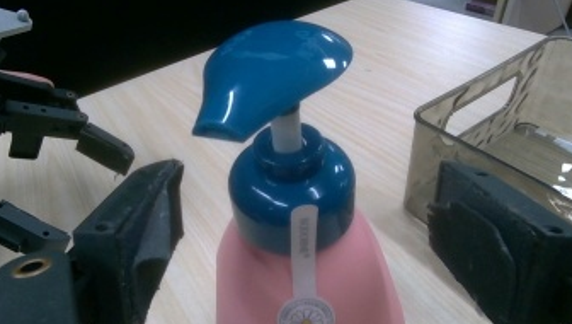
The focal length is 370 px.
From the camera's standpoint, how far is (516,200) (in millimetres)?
77

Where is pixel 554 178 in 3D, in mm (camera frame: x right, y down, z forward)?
(192, 12, 272)

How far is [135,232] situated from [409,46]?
447mm

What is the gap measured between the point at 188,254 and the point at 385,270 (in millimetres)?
156

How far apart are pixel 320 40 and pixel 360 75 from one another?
0.344 meters

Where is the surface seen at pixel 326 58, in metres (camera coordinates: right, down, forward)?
(0.008, -0.021, 0.075)

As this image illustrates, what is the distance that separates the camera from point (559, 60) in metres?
0.275

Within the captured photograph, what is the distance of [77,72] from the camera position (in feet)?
2.534

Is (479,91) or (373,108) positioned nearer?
(479,91)

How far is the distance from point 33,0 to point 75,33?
0.090 meters

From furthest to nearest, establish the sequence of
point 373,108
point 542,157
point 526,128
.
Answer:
point 373,108
point 526,128
point 542,157

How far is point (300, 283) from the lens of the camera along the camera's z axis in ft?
0.363

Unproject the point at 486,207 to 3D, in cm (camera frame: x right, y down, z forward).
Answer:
(4.3, 1.0, 8.0)

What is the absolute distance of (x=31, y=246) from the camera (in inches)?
7.39

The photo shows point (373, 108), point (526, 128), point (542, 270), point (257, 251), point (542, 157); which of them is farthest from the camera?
point (373, 108)

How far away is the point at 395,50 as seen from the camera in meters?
0.448

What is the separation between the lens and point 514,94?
0.282m

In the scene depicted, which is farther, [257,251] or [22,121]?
[22,121]

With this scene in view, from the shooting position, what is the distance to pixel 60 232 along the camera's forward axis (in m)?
0.191

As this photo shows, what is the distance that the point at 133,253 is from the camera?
6.9 cm

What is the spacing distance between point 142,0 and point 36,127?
2.207 ft

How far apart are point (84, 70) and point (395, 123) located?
0.714 m
